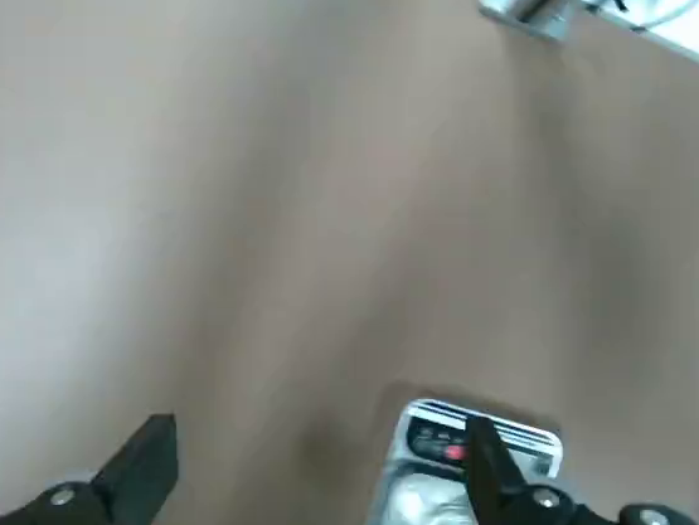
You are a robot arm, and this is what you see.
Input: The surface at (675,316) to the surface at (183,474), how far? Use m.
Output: Best guess: 0.463 meters.
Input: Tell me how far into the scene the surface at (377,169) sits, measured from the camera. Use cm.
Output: The camera is 41.4 centimeters from the surface at (377,169).
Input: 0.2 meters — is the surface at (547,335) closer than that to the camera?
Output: nope
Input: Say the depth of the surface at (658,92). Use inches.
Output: The depth is 17.5 inches.
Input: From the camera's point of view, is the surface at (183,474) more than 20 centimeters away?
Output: yep
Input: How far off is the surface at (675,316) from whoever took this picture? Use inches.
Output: 17.9 inches or so.
